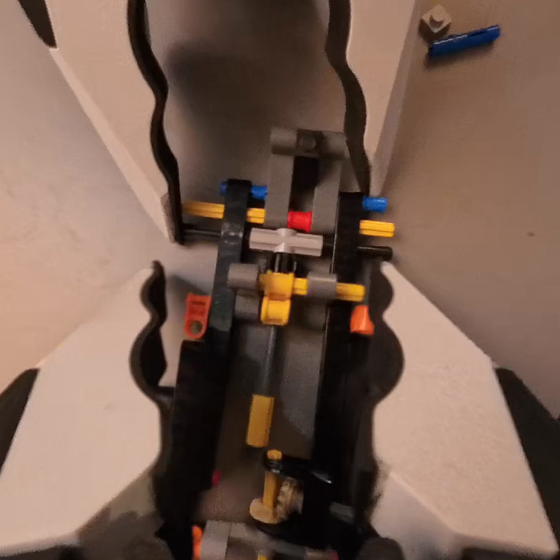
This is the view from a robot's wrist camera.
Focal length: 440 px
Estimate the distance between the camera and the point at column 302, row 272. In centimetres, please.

15.3 cm

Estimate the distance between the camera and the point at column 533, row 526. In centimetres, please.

6.1 cm

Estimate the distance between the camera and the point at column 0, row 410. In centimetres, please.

7.7 cm

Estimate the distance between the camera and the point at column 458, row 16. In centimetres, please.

17.2 cm

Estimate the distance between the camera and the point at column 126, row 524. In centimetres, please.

6.3 cm

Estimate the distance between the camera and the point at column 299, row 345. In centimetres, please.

15.3 cm

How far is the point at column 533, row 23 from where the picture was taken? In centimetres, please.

17.1 cm

